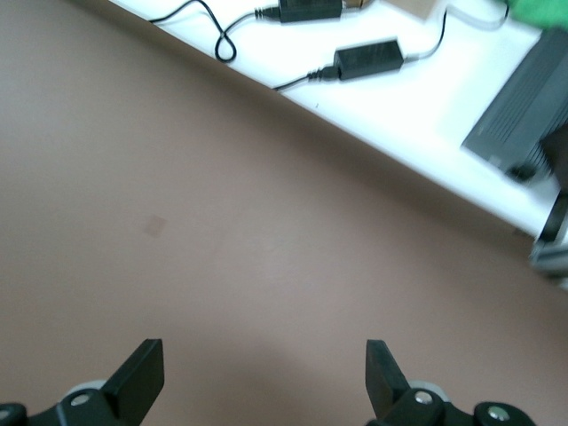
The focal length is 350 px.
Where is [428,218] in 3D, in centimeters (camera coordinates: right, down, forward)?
(20.4, 0.3, 49.5)

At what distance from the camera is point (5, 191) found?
51.3 centimetres

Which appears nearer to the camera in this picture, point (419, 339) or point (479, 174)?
point (419, 339)

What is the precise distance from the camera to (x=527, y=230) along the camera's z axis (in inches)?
19.14

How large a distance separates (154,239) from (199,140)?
163 mm

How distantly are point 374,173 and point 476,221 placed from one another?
0.527ft

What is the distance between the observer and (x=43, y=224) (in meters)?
0.500

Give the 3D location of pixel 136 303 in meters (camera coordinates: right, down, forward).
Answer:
(-0.208, 0.119, 0.472)

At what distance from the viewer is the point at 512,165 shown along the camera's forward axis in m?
0.492

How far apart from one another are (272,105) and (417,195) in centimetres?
26.1

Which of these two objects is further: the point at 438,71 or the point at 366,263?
the point at 438,71

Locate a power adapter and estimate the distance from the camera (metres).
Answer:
(368, 59), 0.542 metres

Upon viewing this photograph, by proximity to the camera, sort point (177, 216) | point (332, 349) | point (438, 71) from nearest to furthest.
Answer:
point (332, 349), point (177, 216), point (438, 71)

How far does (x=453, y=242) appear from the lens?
1.595 ft

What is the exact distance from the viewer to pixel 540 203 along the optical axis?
509mm

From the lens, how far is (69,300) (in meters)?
0.474

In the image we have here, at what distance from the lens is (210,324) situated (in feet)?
1.523

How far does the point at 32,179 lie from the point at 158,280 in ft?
0.835
